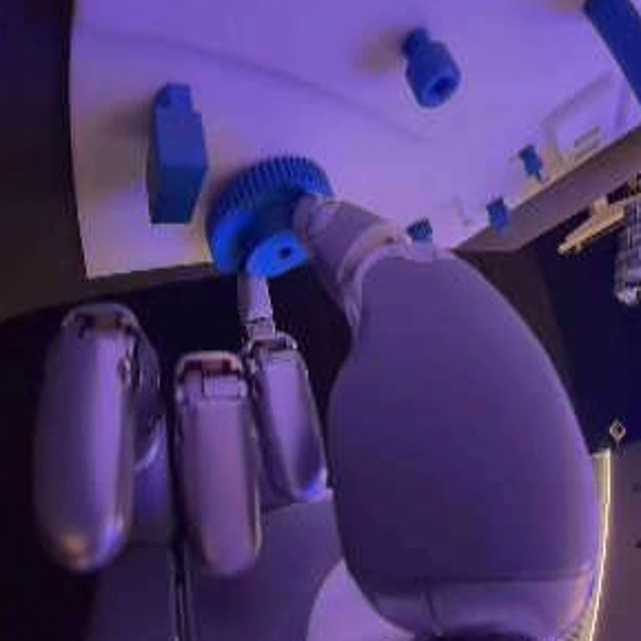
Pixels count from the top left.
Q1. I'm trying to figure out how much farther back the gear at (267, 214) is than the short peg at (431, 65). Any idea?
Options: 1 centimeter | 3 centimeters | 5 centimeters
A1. 5 centimeters

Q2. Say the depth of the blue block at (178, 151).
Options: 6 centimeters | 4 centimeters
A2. 6 centimeters

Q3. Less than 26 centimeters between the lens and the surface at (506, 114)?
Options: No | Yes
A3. Yes

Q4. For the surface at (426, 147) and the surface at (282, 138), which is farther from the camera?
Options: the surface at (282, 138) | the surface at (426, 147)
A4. the surface at (426, 147)

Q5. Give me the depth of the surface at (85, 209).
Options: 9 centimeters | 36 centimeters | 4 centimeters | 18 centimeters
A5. 9 centimeters

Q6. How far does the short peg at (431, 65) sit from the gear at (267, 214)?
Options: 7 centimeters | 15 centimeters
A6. 7 centimeters

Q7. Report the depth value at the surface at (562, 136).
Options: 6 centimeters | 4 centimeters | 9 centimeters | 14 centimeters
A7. 14 centimeters

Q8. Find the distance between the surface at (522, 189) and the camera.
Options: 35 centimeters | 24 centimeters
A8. 24 centimeters

